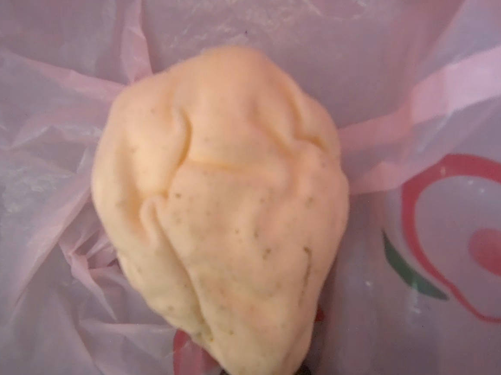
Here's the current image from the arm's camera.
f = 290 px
What gripper opening do I need for the beige lumpy fruit?
(A) 378 mm
(B) 217 mm
(C) 125 mm
(D) 72 mm
Answer: D
Along the viewing direction, how far away is the beige lumpy fruit?
(A) 252 mm
(B) 68 mm
(C) 131 mm
(D) 486 mm
Answer: B
